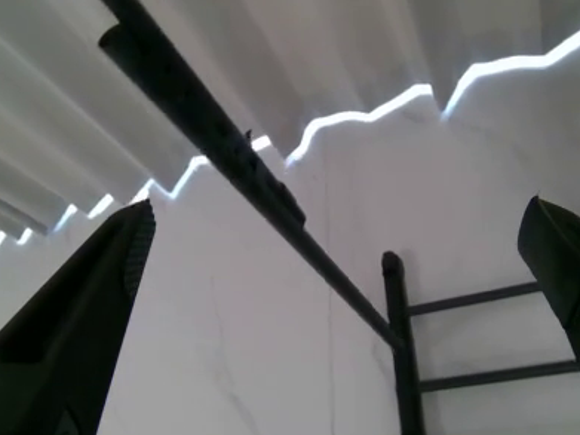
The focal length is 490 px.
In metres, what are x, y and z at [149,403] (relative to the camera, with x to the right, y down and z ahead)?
(-0.318, 0.419, 1.082)

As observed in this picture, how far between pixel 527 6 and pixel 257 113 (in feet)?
2.079

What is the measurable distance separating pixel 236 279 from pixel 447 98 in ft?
2.149

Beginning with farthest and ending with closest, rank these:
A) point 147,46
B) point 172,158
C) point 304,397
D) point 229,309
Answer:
point 172,158 → point 229,309 → point 304,397 → point 147,46

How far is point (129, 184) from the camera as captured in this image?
1.448 metres

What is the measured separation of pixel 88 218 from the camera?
60.86 inches

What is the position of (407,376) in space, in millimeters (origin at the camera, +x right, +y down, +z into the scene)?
(203, 277, 834)

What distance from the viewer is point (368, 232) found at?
41.75 inches

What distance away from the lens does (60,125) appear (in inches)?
49.85

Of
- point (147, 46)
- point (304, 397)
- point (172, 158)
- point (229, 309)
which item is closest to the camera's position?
point (147, 46)

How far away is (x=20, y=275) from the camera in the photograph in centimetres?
157.3

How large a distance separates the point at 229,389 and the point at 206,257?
0.354m

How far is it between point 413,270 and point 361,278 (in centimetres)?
10.9

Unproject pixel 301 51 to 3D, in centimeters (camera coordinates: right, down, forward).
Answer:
(2.7, -38.4, 112.8)

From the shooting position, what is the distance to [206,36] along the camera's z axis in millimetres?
1043

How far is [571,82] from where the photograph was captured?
101.7 centimetres

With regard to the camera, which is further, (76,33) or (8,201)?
(8,201)

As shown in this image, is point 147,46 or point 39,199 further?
point 39,199

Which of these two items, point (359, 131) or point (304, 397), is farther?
point (359, 131)

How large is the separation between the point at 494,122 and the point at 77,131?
1032 millimetres

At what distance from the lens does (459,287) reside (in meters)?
0.908

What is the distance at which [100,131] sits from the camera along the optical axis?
1.269 metres

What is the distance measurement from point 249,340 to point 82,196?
2.578 feet
